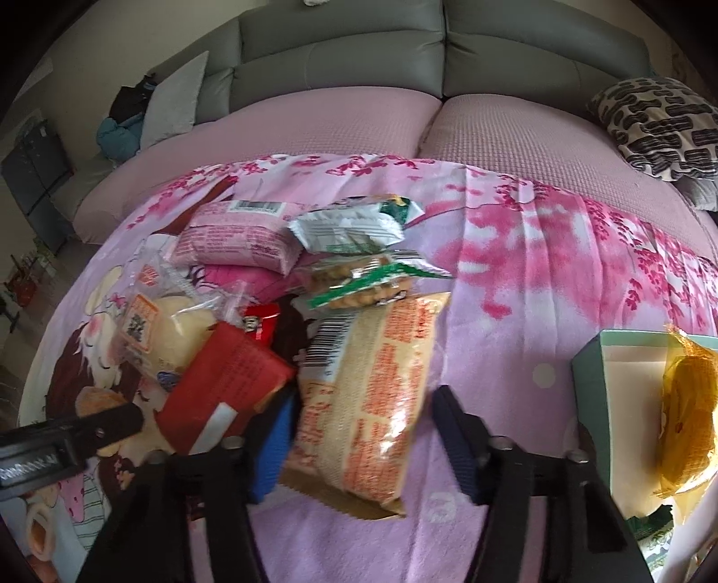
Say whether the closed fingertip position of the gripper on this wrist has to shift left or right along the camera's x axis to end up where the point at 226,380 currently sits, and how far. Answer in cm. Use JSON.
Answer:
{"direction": "left", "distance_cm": 6.0}

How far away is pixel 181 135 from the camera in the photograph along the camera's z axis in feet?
2.308

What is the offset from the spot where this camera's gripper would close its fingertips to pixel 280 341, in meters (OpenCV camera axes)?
(-0.047, -0.022, 0.019)

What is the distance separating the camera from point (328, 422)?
0.312 feet

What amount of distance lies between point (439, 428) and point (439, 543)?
0.053 meters

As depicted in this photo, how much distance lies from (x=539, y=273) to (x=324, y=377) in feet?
0.483

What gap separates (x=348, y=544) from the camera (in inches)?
3.48

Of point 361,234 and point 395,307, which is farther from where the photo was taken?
point 361,234

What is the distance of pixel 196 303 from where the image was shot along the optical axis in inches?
5.21

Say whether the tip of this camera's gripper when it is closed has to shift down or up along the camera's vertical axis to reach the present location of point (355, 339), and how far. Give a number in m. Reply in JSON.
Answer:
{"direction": "up", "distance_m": 0.027}

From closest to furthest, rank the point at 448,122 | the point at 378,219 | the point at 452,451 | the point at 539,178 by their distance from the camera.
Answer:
1. the point at 452,451
2. the point at 378,219
3. the point at 539,178
4. the point at 448,122

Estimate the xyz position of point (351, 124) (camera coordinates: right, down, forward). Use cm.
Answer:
(-2.0, -31.6, 37.4)

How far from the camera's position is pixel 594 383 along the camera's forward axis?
0.091m

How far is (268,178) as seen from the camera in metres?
0.260

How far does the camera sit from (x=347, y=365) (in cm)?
10.4

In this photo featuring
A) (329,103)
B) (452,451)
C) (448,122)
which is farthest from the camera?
(329,103)

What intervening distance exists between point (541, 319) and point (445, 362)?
0.066 m

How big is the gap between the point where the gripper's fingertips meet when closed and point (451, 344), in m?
0.050

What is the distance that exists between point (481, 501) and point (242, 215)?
197 mm

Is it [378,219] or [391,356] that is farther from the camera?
[378,219]

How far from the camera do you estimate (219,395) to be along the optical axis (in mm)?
102

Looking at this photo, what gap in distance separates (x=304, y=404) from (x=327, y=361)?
0.019m

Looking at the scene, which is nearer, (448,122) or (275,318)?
(275,318)

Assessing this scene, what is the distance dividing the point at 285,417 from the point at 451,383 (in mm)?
77

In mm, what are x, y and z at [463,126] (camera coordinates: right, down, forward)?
(152, -292, 330)

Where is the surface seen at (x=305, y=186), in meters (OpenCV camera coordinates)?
(-0.053, -0.118, 0.227)

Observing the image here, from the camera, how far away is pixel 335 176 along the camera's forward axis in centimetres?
23.5
